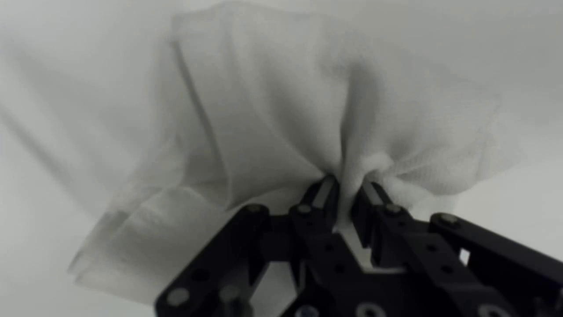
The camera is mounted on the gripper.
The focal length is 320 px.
> For this image, determine the depth of the spot at pixel x=108, y=256. Round it. Use a full sentence.
The camera depth at the spot at pixel x=108, y=256 is 15 cm.
> how far away is the spot at pixel x=325, y=103 from the spot at pixel x=314, y=85
Round it. Use a full sentence.
A string stretched from the spot at pixel x=314, y=85 to the spot at pixel x=325, y=103 would measure 1 cm.
> At what distance from the camera does the spot at pixel x=540, y=220 appear? Round it. Use a full sentence.
The range from the camera to the spot at pixel x=540, y=220 is 19 cm.
> Please determine how far apart the spot at pixel x=139, y=200 and the spot at pixel x=493, y=175 are. Round it. Use a full sentence.
The actual distance between the spot at pixel x=139, y=200 and the spot at pixel x=493, y=175 is close to 18 cm.
